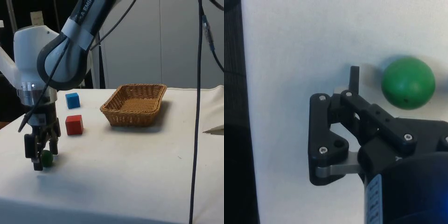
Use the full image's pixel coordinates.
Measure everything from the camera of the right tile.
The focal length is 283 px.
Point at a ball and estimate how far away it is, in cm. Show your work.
Location: (408, 82)
Edge pixels: (389, 64), (427, 102)
Span in the image = sqrt((427 - 389)**2 + (102 - 64)**2) = 54 px
Real span ~ 4.2 cm
Distance from the camera = focal length * real span / span in the image = 283 * 4.2 / 54 = 22.0 cm
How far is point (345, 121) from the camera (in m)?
0.185
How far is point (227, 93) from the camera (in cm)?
122.0
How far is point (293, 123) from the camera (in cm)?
29.9
